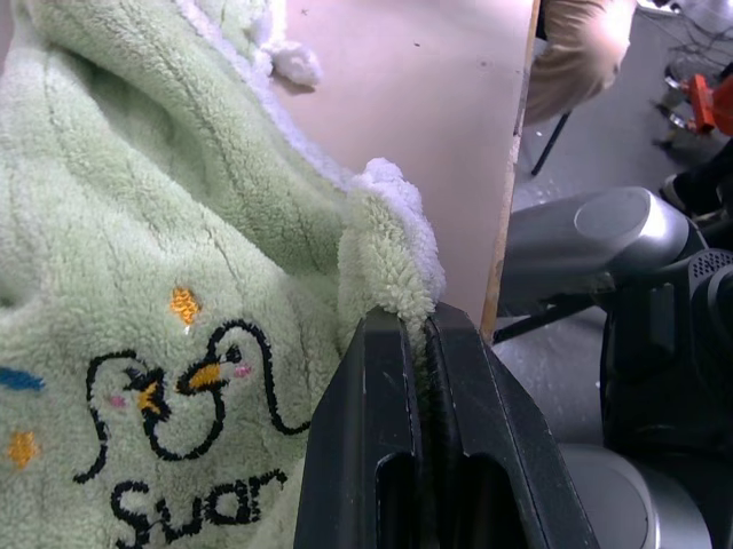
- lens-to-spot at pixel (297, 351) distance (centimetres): 9.6
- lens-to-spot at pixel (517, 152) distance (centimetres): 19.9
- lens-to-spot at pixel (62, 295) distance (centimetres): 8.6
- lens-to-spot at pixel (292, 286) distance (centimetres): 10.0
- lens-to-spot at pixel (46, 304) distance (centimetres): 8.6
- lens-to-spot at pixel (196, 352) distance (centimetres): 9.2
